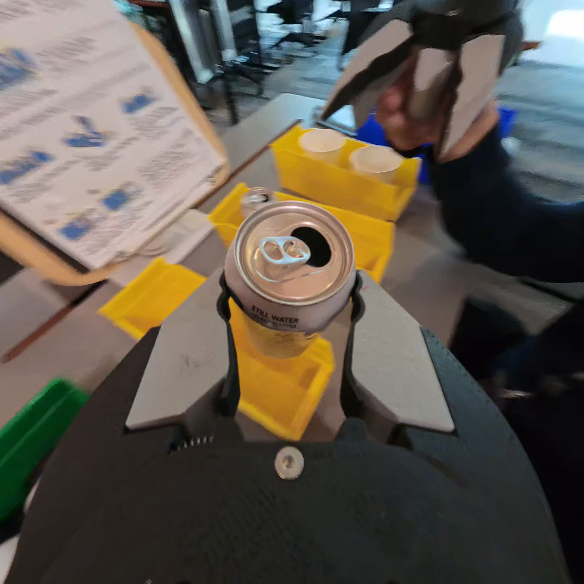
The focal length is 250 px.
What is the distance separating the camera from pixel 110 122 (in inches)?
13.22

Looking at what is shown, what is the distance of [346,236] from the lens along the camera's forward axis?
0.11 metres

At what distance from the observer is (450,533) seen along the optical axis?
0.04m

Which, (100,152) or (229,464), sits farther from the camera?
(100,152)

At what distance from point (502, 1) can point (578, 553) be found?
1.876ft

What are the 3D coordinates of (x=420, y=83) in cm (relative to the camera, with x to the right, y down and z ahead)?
(11.3, -18.4, 21.5)

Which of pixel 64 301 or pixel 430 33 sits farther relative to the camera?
pixel 64 301

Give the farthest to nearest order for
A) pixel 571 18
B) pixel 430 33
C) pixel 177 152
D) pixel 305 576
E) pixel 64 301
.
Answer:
pixel 571 18 > pixel 64 301 > pixel 177 152 > pixel 430 33 > pixel 305 576

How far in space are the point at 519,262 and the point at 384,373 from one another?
1.425ft

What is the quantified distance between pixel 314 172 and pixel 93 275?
1.386 feet

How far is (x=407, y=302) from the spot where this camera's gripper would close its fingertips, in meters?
0.33

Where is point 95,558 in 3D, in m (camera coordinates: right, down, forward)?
(-0.031, 0.042, 0.039)

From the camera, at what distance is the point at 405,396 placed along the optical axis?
67mm

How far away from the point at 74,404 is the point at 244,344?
8.52 inches

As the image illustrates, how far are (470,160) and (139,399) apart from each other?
1.274 ft

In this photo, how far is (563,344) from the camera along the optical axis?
36.8cm

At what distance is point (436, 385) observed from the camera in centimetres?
6.9

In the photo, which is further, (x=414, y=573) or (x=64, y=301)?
(x=64, y=301)

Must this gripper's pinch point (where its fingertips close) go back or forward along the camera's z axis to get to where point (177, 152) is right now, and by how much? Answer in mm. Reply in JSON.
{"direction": "forward", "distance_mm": 247}

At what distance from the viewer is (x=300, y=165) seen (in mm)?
512

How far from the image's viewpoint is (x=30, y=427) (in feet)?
0.88

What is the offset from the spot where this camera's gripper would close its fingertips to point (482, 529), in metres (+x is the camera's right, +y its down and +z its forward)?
(0.033, 0.055, -0.111)

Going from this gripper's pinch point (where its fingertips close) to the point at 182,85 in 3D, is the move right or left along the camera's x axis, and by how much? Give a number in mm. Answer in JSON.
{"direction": "left", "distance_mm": 178}

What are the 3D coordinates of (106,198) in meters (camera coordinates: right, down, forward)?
(-0.256, -0.129, 0.338)

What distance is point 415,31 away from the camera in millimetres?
201

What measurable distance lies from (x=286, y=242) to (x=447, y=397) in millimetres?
80

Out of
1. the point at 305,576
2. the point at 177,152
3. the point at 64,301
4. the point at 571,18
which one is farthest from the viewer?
the point at 571,18
